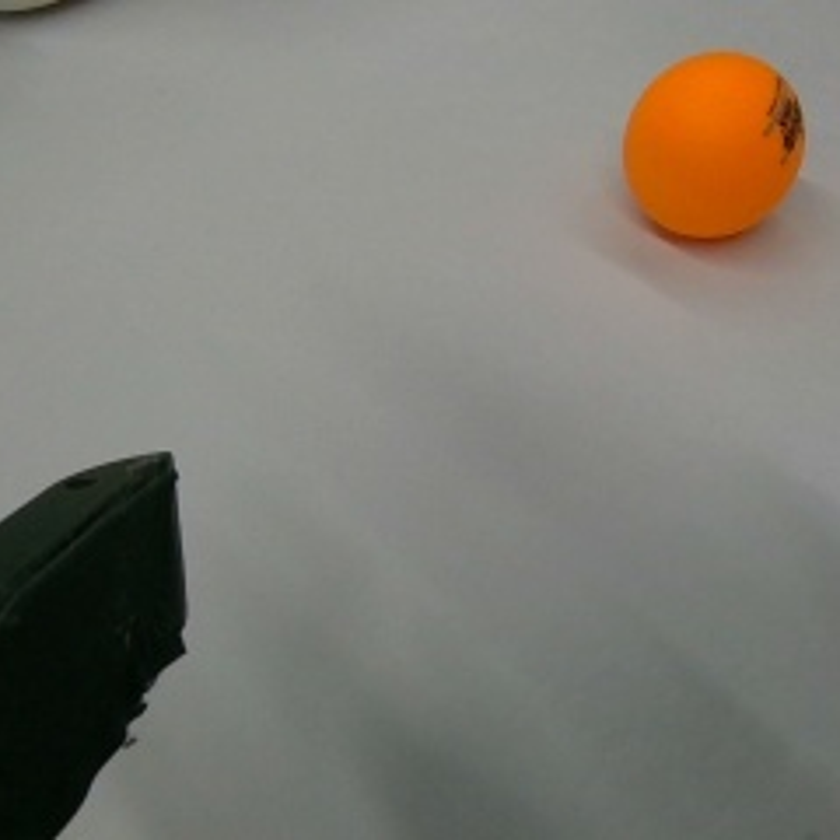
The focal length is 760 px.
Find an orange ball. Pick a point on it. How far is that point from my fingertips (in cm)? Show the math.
Where the fingertips would meet: pixel (535, 464), depth ≈ 11.2 cm
Orange ball: pixel (715, 131), depth ≈ 16.0 cm
Forward = object depth - fingertip depth = 16.0 - 11.2 = 4.8 cm
Right of the fingertips ≈ 4.2 cm
Down from the fingertips ≈ -6.7 cm
Total distance = sqrt(forward^2 + right^2 + down^2) = sqrt(4.8^2 + 4.2^2 + (-6.7)^2) = 9.3 cm
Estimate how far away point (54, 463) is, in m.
0.157
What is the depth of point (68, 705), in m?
0.066
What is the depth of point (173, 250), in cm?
19.3
